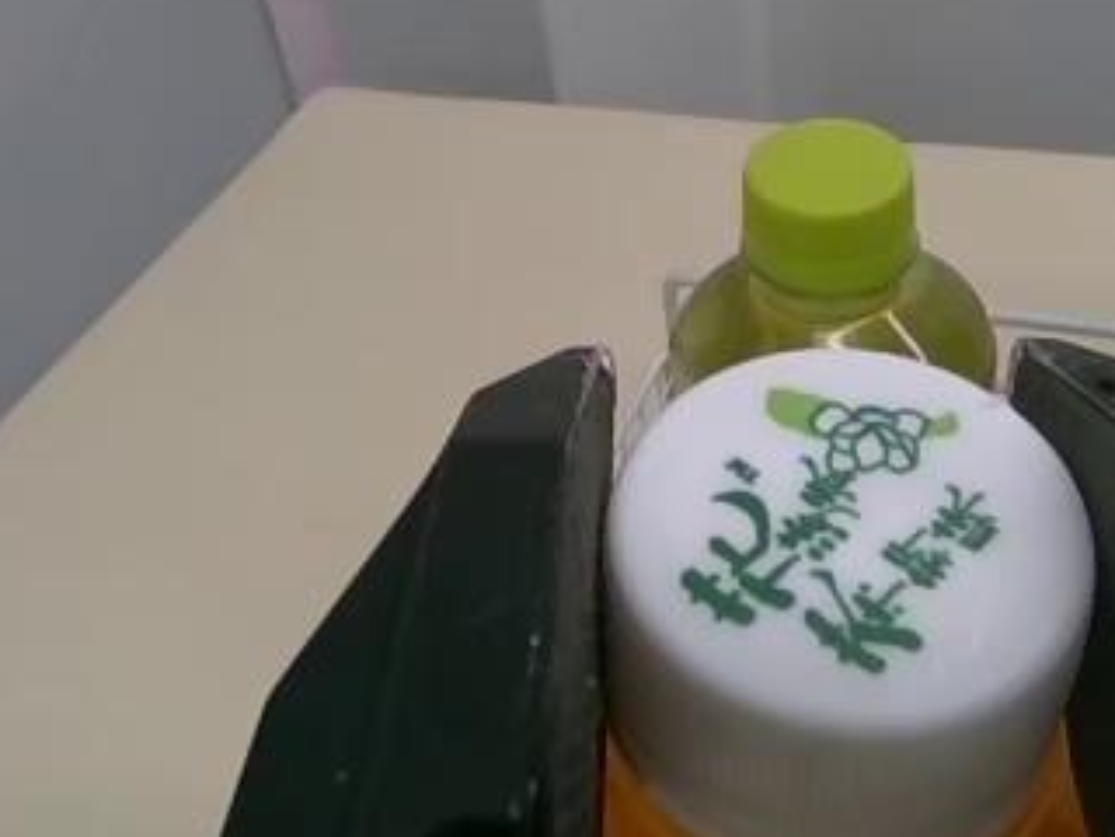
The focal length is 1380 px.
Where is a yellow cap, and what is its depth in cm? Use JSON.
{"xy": [827, 210], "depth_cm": 22.0}
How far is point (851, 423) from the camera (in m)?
0.089
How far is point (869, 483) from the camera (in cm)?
8.5
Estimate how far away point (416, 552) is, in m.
0.070
